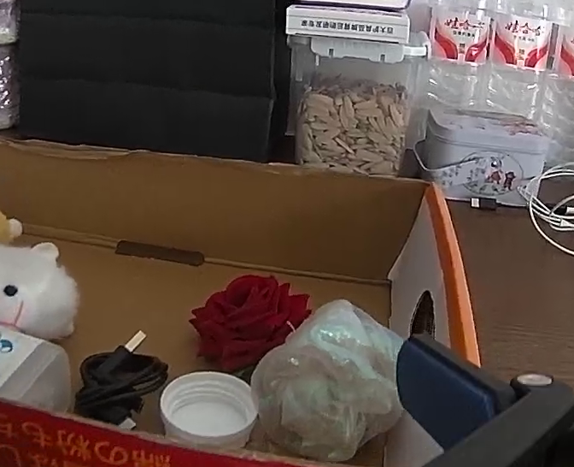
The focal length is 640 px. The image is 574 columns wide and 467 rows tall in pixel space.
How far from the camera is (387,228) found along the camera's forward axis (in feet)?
1.232

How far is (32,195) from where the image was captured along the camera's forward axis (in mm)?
399

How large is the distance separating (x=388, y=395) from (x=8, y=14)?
1.731 ft

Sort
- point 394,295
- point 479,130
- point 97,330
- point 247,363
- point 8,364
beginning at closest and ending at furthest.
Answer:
point 8,364 < point 247,363 < point 97,330 < point 394,295 < point 479,130

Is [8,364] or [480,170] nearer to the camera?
[8,364]

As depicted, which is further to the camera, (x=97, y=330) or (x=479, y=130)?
(x=479, y=130)

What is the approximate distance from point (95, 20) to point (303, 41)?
0.654 ft

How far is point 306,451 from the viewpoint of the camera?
245 millimetres

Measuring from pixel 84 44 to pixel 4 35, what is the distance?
93mm

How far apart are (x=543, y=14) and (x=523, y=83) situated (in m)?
0.071

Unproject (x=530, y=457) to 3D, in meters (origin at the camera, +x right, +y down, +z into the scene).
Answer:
(0.033, 0.030, 0.076)

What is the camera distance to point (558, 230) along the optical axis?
0.490 metres

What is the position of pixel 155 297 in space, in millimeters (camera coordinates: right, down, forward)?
(-75, 37, 359)

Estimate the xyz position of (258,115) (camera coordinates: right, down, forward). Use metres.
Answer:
(-0.024, -0.103, 0.552)

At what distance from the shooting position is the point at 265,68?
1.750ft

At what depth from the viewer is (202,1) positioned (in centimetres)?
52.1

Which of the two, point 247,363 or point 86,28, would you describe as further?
point 86,28

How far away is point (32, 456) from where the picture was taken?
18.0 centimetres

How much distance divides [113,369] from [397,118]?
1.150ft

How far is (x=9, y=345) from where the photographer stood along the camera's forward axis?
9.25 inches

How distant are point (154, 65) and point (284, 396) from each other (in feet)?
1.295

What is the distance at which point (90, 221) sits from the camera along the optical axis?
40.1 centimetres

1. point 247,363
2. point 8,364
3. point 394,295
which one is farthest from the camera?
point 394,295
